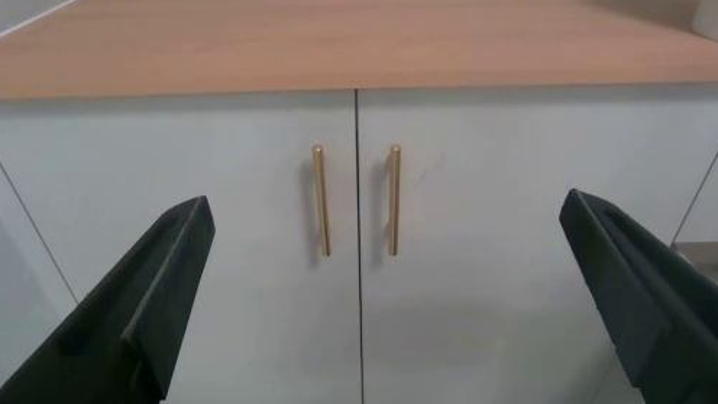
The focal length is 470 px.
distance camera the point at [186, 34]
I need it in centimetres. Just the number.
48.5
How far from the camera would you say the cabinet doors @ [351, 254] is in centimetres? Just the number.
54.1
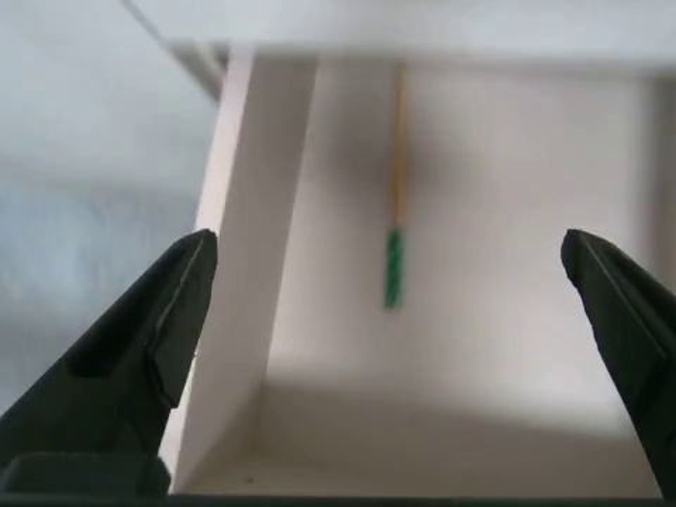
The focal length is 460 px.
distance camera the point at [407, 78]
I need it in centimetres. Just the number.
42.0
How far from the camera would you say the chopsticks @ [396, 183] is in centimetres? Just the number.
41.0
